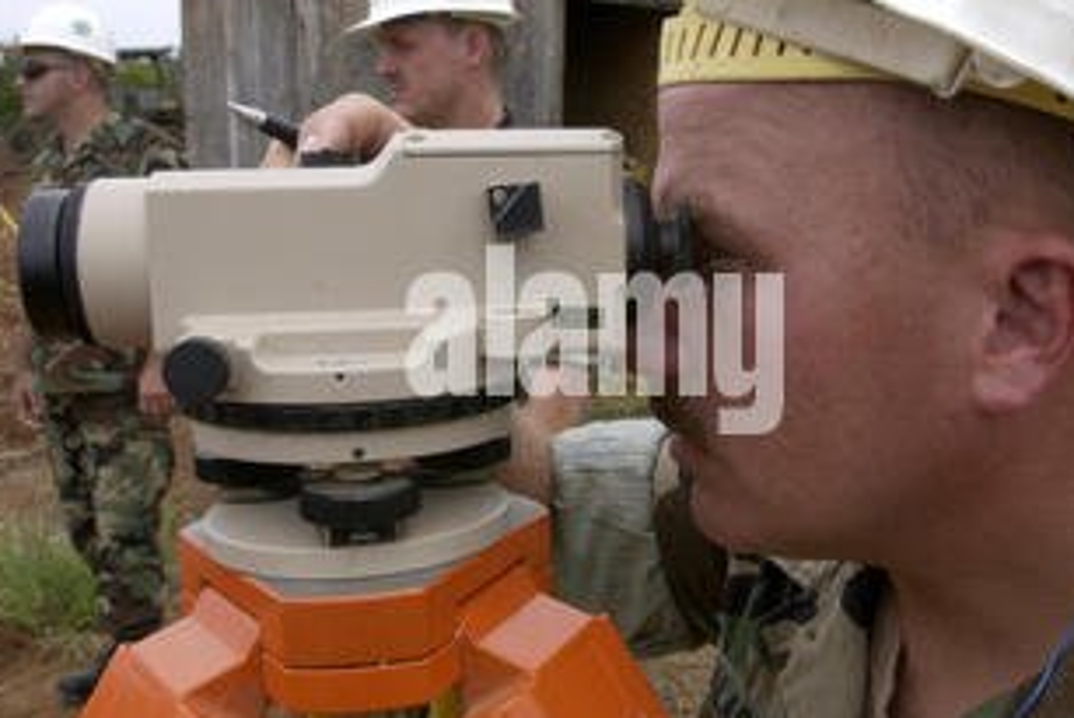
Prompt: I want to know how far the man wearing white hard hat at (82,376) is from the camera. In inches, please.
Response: 142.1 inches

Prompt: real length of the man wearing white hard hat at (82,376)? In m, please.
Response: 1.623 metres

